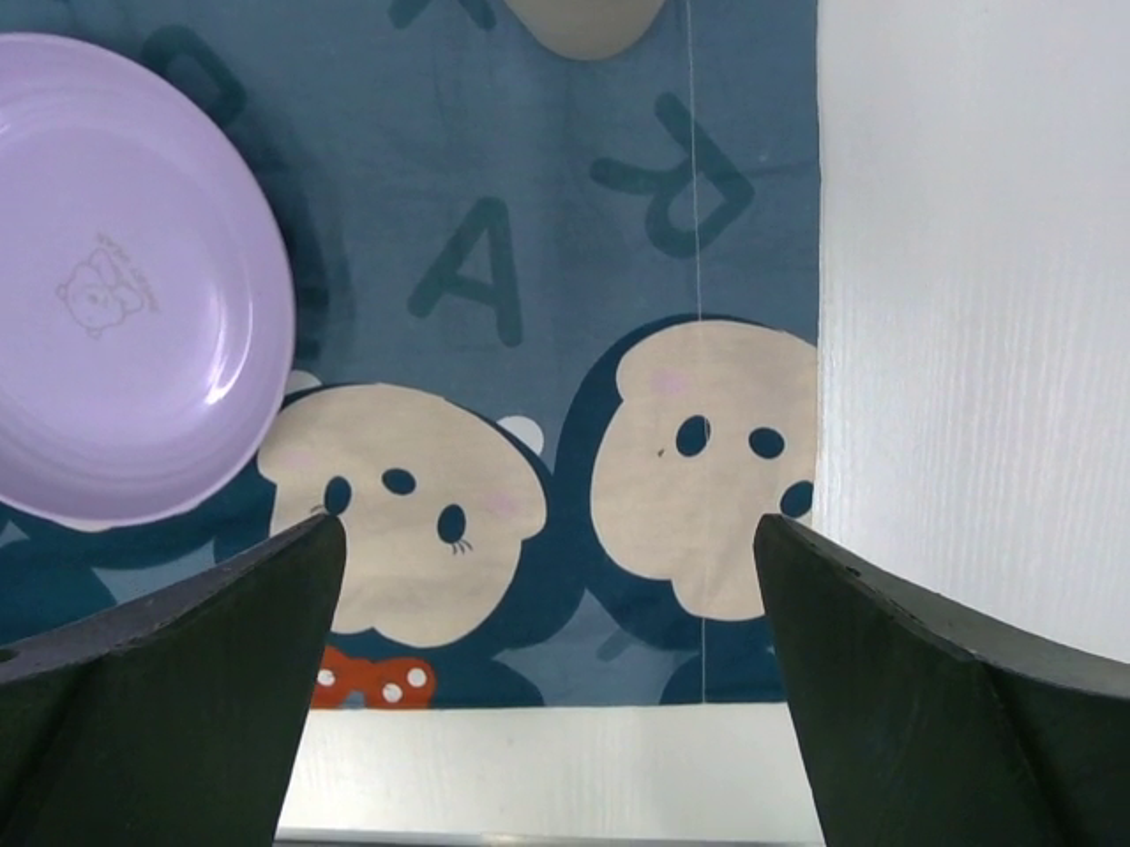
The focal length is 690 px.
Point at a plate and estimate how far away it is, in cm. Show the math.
Pixel: (124, 283)
Endpoints: (147, 71), (147, 521)
Span in pixels = 521 − 71 = 450 px
Real span ≈ 18.6 cm
Distance = focal length × real span ÷ span in pixels = 690 × 18.6 ÷ 450 = 28.5 cm
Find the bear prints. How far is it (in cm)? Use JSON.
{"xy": [548, 530], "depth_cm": 32.2}
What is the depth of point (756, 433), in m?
0.304
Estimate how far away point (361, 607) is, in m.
0.337
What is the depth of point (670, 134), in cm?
27.9
